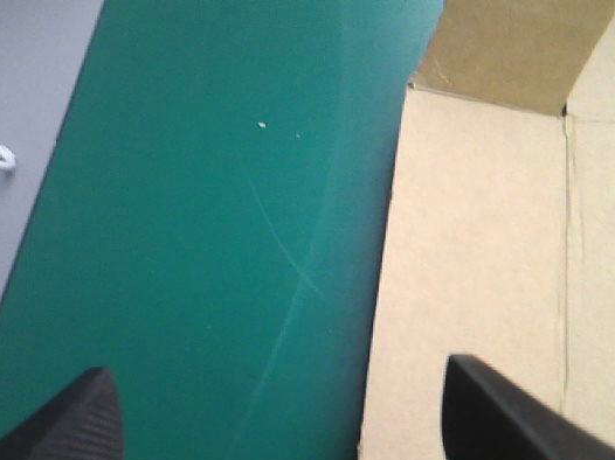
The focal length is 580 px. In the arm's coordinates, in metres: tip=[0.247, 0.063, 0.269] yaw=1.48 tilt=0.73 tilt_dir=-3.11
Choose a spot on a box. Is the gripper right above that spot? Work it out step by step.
Box: pixel (477, 234)
Going straight down, the gripper lands at: (324, 442)
Gap right in the image ≈ 0.094 m
Gap up in the image ≈ 0.110 m
Image right, in the arm's axes = (cos(yaw), sin(yaw)) = (cos(1.48), sin(1.48)) = (0.091, 0.996)
Image up, in the arm's axes = (-sin(yaw), cos(yaw)) = (-0.996, 0.091)
Move = gap right · image right + gap up · image up = 0.094 · (0.091, 0.996) + 0.110 · (-0.996, 0.091) = (-0.101, 0.104) m
New position = tip + move = (0.247, 0.063) + (-0.101, 0.104) = (0.146, 0.167) m
Length of the move = √((-0.101)² + 0.104²) = 0.145 m
Lined up (within 0.02 m)? 0.145 ≥ 0.02, so no
